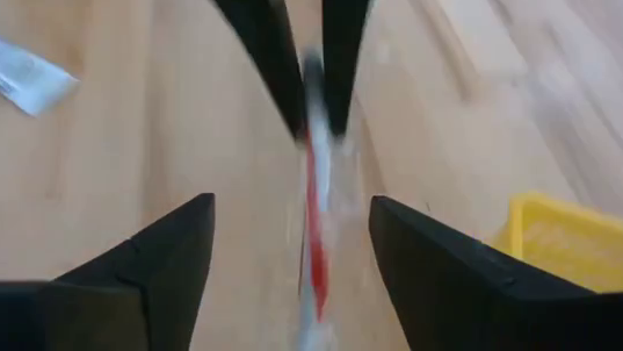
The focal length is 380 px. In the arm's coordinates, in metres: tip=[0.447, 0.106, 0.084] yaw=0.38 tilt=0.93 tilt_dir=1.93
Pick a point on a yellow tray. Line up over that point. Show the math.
Yellow tray: at (576, 242)
Where the gripper would land: (282, 282)
Offset right in the picture ≈ 0.126 m
Offset up in the picture ≈ 0.009 m
Picture right, in the arm's axes = (cos(yaw), sin(yaw)) = (cos(0.38), sin(0.38)) = (0.929, 0.371)
Picture up, in the arm's axes = (-sin(yaw), cos(yaw)) = (-0.371, 0.929)
Move = offset right × picture right + offset up × picture up = 0.126 × (0.929, 0.371) + 0.009 × (-0.371, 0.929) = (0.114, 0.055) m
New position = tip + move = (0.447, 0.106) + (0.114, 0.055) = (0.561, 0.161) m
Distance to move = √(0.114² + 0.055²) = 0.127 m
Already lined up (within 0.02 m)? 0.127 ≥ 0.02, so no
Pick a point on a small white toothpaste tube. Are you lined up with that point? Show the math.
Small white toothpaste tube: at (29, 79)
Where the gripper would land: (282, 282)
Offset right in the picture ≈ -0.162 m
Offset up in the picture ≈ 0.123 m
Picture right, in the arm's axes = (cos(yaw), sin(yaw)) = (cos(0.38), sin(0.38)) = (0.929, 0.371)
Picture up, in the arm's axes = (-sin(yaw), cos(yaw)) = (-0.371, 0.929)
Move = offset right × picture right + offset up × picture up = -0.162 × (0.929, 0.371) + 0.123 × (-0.371, 0.929) = (-0.196, 0.054) m
New position = tip + move = (0.447, 0.106) + (-0.196, 0.054) = (0.251, 0.160) m
Distance to move = √((-0.196)² + 0.054²) = 0.203 m
Lined up (within 0.02 m)? 0.203 ≥ 0.02, so no
